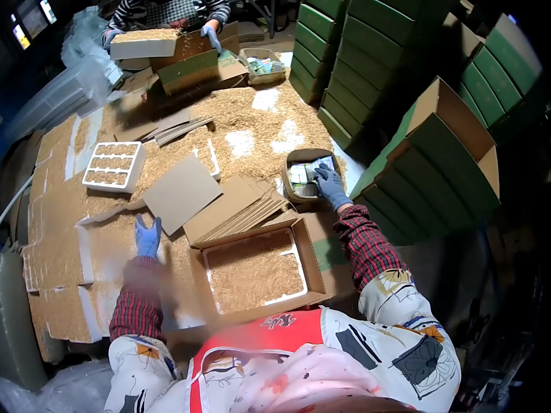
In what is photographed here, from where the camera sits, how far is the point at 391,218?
559 millimetres

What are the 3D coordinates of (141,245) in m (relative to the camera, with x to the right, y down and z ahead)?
(-0.337, 0.102, 0.453)

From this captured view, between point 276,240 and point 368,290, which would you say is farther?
point 276,240

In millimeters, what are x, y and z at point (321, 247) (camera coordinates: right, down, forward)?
(148, 130, 653)

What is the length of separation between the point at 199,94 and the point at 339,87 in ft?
1.902

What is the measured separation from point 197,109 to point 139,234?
1.870 ft

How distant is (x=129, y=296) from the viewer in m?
0.332

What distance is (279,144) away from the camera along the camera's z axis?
821 mm

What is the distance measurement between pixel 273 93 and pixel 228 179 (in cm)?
49.7

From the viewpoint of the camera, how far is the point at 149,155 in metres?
0.665

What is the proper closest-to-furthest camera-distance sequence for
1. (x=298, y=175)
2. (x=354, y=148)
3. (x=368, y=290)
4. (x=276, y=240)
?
1. (x=368, y=290)
2. (x=276, y=240)
3. (x=298, y=175)
4. (x=354, y=148)

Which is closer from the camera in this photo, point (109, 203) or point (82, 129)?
point (109, 203)

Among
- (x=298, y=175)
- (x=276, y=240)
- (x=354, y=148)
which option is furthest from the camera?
(x=354, y=148)

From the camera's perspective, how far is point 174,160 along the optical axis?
0.676 metres

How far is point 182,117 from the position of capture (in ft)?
2.441

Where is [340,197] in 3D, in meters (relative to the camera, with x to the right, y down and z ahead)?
(0.171, -0.023, 0.538)

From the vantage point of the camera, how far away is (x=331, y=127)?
81.7 centimetres

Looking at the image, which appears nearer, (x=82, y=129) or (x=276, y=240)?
(x=276, y=240)

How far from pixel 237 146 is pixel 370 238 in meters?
0.595

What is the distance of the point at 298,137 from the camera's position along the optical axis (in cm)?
83.9

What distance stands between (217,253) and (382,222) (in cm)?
50.2

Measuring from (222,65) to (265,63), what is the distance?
0.233 metres

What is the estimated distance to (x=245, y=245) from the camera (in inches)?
20.94
